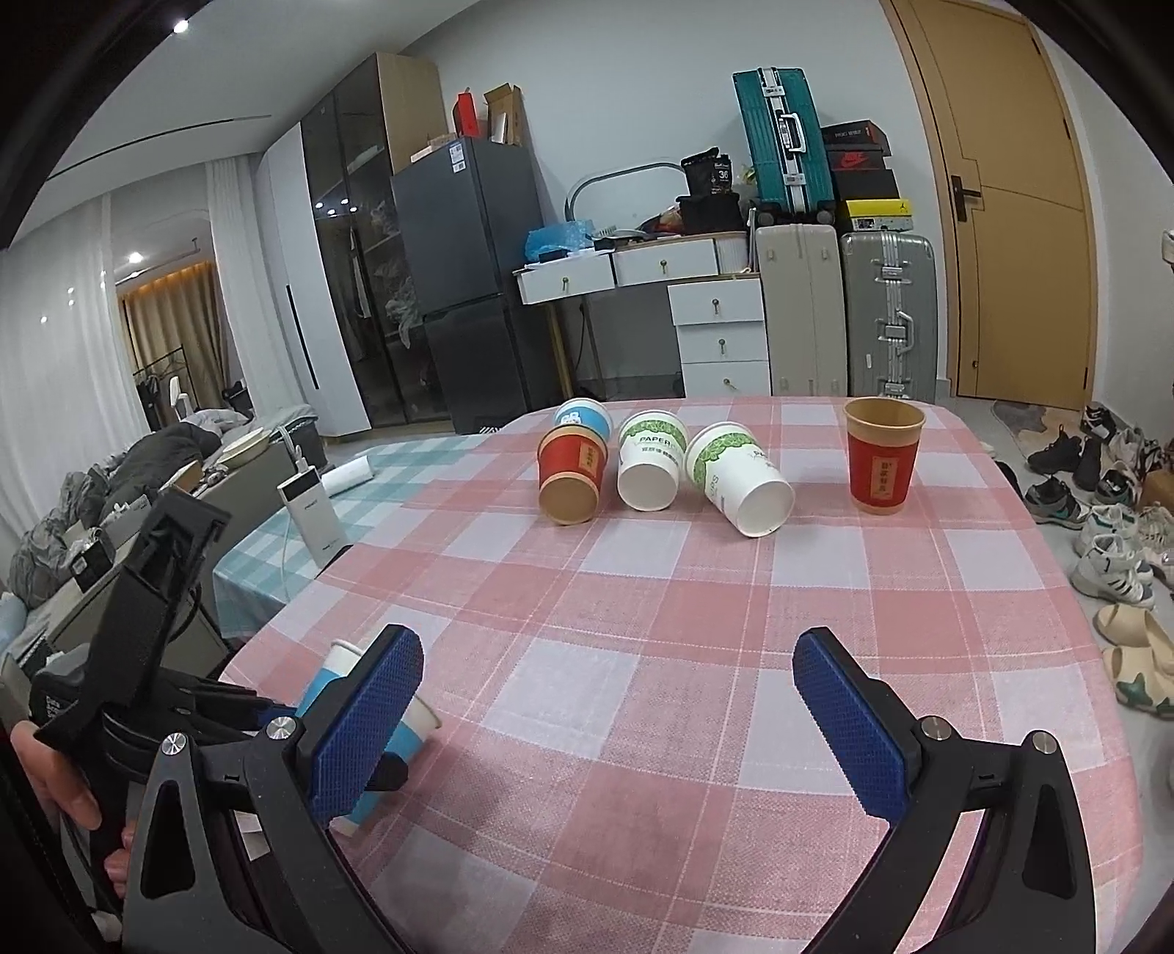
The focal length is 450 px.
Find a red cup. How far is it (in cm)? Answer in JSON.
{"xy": [572, 455], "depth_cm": 42.9}
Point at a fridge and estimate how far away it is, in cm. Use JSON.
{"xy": [467, 203], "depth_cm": 162.4}
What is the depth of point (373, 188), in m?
1.832
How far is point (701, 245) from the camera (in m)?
1.468
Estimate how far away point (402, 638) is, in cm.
10.2
